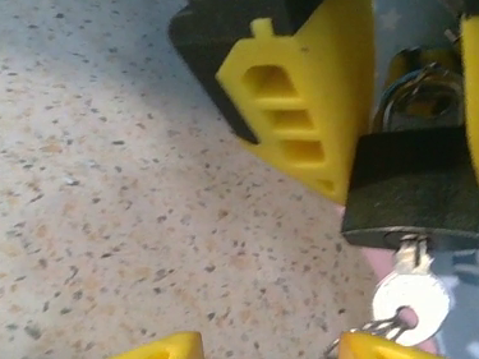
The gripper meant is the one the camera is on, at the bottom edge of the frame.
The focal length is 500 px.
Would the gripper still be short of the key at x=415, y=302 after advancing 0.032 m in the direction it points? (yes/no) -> no
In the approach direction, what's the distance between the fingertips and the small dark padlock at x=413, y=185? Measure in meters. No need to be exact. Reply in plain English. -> About 0.03 m along the axis.
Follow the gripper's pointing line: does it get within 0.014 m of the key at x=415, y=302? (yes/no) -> no
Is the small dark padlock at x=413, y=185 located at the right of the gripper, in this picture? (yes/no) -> yes
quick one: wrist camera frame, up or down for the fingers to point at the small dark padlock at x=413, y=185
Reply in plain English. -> Move up in the image.
